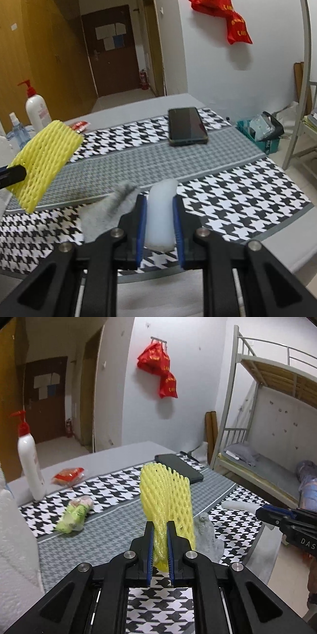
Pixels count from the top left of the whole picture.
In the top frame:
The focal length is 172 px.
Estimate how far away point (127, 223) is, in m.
0.088
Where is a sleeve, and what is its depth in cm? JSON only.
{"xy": [47, 161], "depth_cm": 16.3}
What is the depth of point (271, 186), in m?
0.211
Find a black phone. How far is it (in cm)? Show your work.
Pixel: (187, 129)
Edge pixels: (168, 128), (204, 125)
Span in pixels = √((204 − 168)² + (128 − 125)²) = 36 px
True span ≈ 7.6 cm
Depth = focal length × true span / span in pixels = 172 × 7.6 / 36 = 36.3 cm
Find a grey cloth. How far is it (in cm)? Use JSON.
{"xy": [110, 207], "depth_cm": 20.5}
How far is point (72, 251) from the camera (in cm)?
6.1
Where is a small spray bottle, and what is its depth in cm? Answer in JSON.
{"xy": [16, 133], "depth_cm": 39.0}
